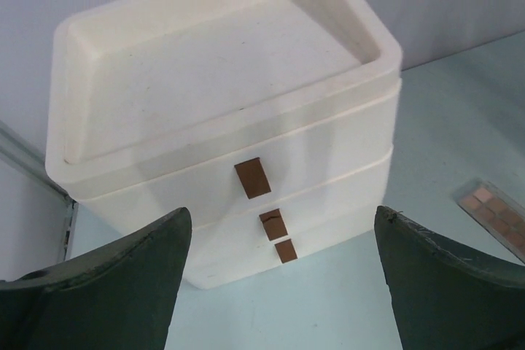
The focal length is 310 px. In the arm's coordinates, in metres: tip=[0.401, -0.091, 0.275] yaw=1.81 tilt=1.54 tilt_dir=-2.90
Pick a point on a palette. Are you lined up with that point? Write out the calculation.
Palette: pixel (502, 216)
Spot straight below the gripper: (326, 330)
Error right in the picture ≈ 0.233 m
Error up in the picture ≈ 0.119 m
Picture right, in the arm's axes = (cos(yaw), sin(yaw)) = (cos(1.81), sin(1.81)) = (-0.237, 0.972)
Picture up, in the arm's axes = (-sin(yaw), cos(yaw)) = (-0.972, -0.237)
Move = error right × picture right + error up × picture up = 0.233 × (-0.237, 0.972) + 0.119 × (-0.972, -0.237) = (-0.171, 0.198) m
Target = tip + move = (0.401, -0.091) + (-0.171, 0.198) = (0.230, 0.107) m
Distance to move = √((-0.171)² + 0.198²) = 0.262 m
Lined up (within 0.02 m)? 0.262 ≥ 0.02, so no
